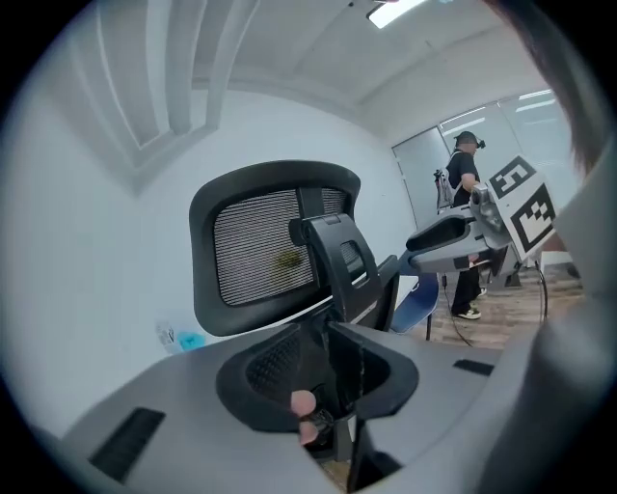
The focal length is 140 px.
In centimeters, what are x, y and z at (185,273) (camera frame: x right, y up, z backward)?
(-60.1, -13.2, -57.8)

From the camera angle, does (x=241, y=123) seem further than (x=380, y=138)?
No

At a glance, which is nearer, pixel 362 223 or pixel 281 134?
pixel 281 134

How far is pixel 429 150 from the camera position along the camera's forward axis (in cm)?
158.8

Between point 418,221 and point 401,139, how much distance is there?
4.613 feet

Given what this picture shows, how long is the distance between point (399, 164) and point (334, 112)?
1.425 metres

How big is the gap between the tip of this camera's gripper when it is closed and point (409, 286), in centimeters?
71.5

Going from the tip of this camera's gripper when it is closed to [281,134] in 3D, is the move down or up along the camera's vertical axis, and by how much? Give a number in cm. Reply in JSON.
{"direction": "up", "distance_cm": 89.0}

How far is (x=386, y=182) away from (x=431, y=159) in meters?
0.959

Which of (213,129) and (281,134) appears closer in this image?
(213,129)

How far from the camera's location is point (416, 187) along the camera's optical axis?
1.936 metres

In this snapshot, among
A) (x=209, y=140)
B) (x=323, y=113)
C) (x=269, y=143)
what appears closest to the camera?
(x=209, y=140)

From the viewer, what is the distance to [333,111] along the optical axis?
1.314 m

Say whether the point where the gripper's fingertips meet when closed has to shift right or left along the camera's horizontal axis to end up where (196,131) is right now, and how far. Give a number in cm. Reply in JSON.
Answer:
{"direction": "left", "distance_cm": 66.1}

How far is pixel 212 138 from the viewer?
0.644 metres

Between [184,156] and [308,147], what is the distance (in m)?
0.892

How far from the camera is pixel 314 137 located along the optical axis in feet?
3.614

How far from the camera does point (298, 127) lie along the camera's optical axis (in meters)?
1.013

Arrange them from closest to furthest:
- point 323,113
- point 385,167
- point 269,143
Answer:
point 269,143 < point 323,113 < point 385,167

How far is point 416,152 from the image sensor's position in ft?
5.742

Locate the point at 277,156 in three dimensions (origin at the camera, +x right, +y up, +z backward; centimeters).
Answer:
(-21.8, 61.3, -89.1)

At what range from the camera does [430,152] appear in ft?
5.234

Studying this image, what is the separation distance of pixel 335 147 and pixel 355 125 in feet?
2.398

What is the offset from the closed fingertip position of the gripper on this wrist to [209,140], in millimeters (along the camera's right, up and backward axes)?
(-585, 670, -525)

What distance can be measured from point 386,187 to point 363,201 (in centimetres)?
62.3

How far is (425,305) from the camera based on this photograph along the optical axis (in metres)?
0.805

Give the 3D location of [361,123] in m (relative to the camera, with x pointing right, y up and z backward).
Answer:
(0.727, 1.733, -1.615)
